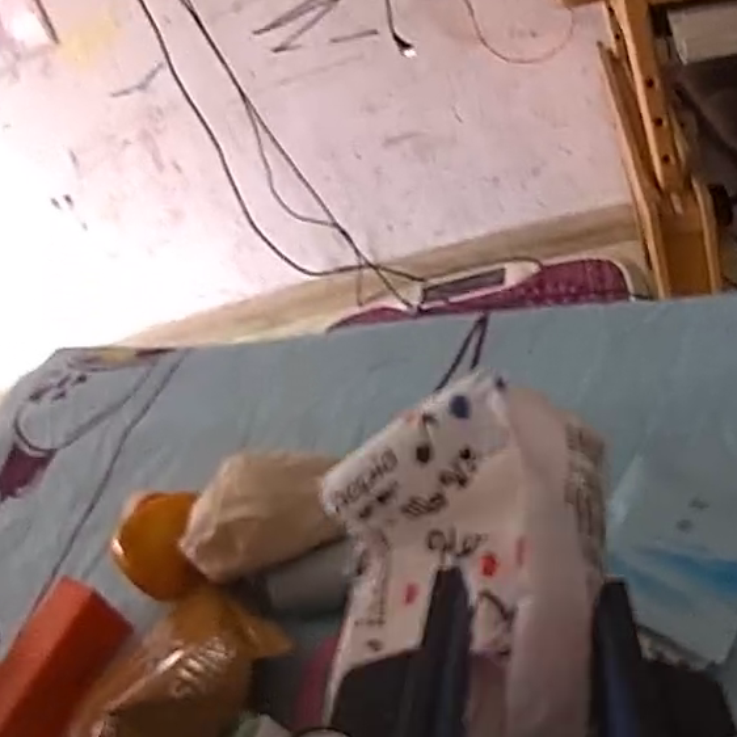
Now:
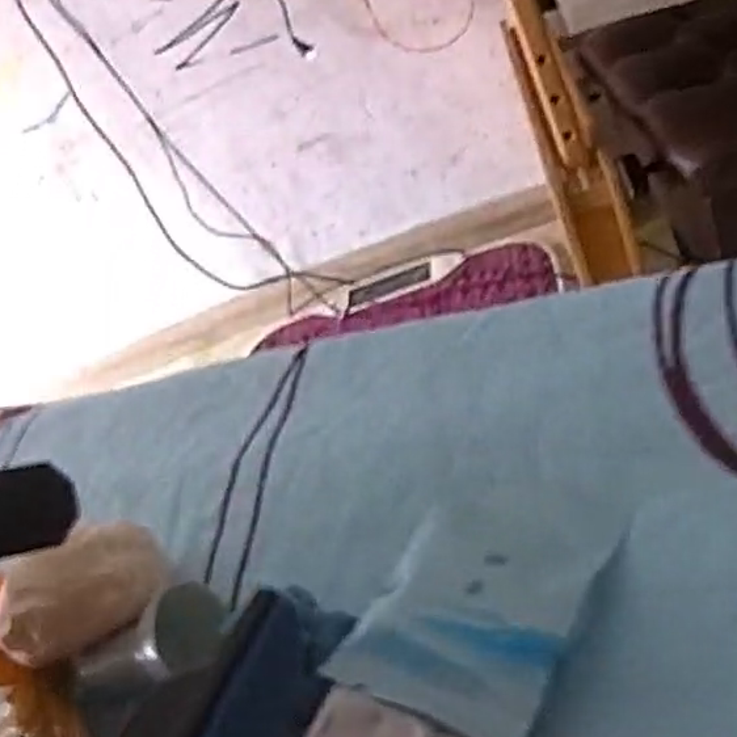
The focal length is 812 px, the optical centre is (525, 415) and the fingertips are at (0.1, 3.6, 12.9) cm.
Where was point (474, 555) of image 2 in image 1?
[680, 500]
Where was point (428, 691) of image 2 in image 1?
[648, 608]
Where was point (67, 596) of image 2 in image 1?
[277, 509]
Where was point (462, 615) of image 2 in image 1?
[675, 547]
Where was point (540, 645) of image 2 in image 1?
out of view
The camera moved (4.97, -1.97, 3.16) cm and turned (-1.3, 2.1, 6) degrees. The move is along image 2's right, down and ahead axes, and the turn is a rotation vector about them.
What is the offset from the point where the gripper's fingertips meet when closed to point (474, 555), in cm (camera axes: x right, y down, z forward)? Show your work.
Same point in image 1: (680, 500)
Lens distortion: small
With the camera's turn undone = (680, 500) rotated by (1.3, -2.1, -6) degrees = (656, 466)
Parallax in x = 656 - 474 = 182 px
Pixels from centre = 656 - 525 = 131 px
Depth = (focal length * move right - pixels from centre * move ahead) / parallax = (812 * 4.97 - 131 * 3.16) / 182 = (4035.64 - 413.96) / 182 = 3621.68 / 182 = 19.9 cm
Right of the camera = (x - centre x) * depth / focal length = (474 - 525) * 19.9 / 812 = -1.2 cm
Down from the camera = (y - centre y) * depth / focal length = (555 - 415) * 19.9 / 812 = 3.4 cm
From the fingertips = (right, down, depth) - fingertips = (-1.2, 3.4, 19.9) - (0.1, 3.6, 12.9) = (-1.3, -0.2, 7.0) cm
Between the fingers? no
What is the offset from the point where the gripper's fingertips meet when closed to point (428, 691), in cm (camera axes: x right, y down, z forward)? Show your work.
Same point in image 1: (648, 608)
Lens distortion: small
With the camera's turn undone = (648, 608) rotated by (1.3, -2.1, -6) degrees = (636, 576)
Parallax in x = 636 - 428 = 208 px
Pixels from centre = 636 - 525 = 111 px
Depth = (focal length * move right - pixels from centre * move ahead) / parallax = (812 * 4.97 - 111 * 3.16) / 208 = (4035.64 - 350.76) / 208 = 3684.88 / 208 = 17.7 cm
Right of the camera ~ -2.2 cm
Down from the camera ~ 6.3 cm
From the fingertips = (right, down, depth) - fingertips = (-2.2, 6.3, 17.7) - (0.1, 3.6, 12.9) = (-2.3, 2.7, 4.8) cm
Between the fingers? no
